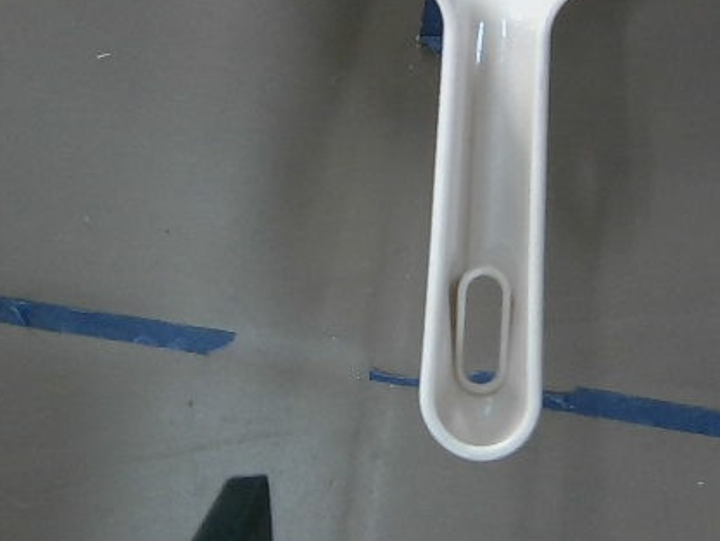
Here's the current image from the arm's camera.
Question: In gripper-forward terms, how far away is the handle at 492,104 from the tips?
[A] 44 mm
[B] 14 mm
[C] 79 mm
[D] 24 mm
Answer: C

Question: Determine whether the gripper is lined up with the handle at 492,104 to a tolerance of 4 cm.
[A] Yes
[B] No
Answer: B

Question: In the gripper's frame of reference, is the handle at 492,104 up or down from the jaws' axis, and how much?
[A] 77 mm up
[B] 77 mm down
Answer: A

